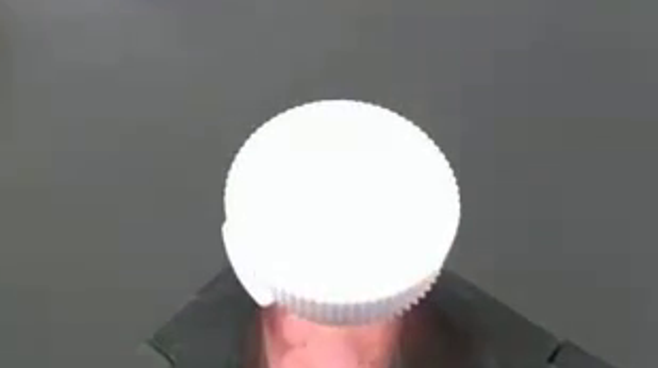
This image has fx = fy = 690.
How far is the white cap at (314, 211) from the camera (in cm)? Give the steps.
True size: about 2.8 cm
Endpoints: (226, 211), (458, 211)
Size in pixels = 458 - 226 = 232 px
Depth = focal length * true size / size in pixels = 690 * 2.8 / 232 = 8.3 cm
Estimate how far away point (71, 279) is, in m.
0.199
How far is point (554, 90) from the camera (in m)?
0.158
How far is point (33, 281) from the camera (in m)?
0.205
